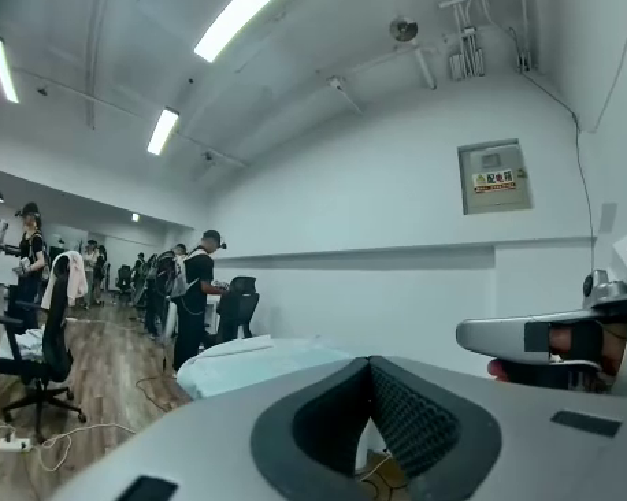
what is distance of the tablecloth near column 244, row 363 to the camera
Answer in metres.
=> 0.93 m
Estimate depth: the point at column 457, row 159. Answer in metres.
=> 1.24 m
